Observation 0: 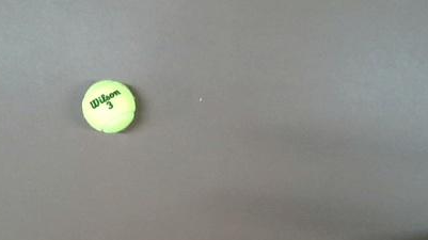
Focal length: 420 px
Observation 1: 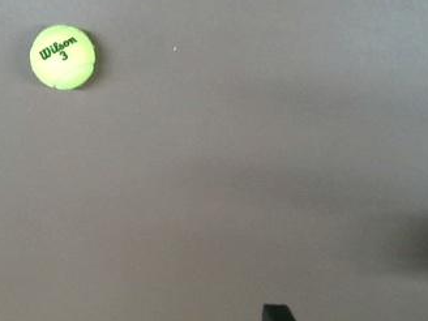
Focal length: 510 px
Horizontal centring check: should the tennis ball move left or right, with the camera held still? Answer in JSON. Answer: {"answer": "right"}
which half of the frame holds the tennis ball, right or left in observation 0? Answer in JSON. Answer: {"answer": "left"}
